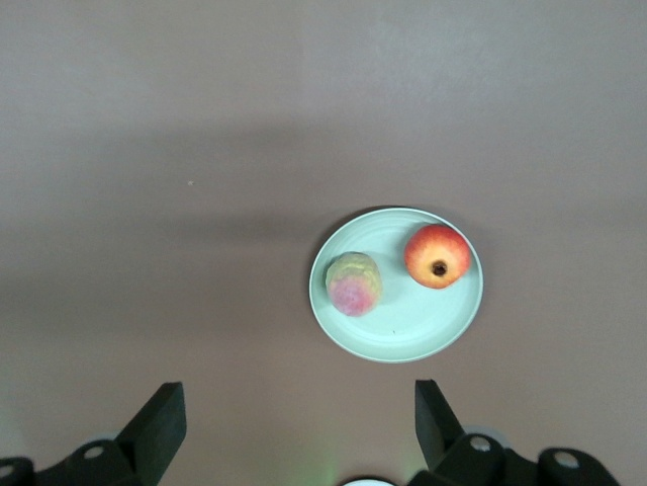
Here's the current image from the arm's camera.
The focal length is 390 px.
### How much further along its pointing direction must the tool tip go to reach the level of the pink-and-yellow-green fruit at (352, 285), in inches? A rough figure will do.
Around 12 inches

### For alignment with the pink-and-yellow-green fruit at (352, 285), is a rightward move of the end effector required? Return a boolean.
True

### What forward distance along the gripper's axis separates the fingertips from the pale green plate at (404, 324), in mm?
Around 385 millimeters

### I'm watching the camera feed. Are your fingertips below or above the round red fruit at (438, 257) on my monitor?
Below

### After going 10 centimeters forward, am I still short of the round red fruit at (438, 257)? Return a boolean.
True

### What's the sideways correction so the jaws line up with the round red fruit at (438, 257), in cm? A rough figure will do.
14 centimeters right

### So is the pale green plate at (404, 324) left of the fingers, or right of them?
Right

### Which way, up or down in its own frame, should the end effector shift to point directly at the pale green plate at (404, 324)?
Down

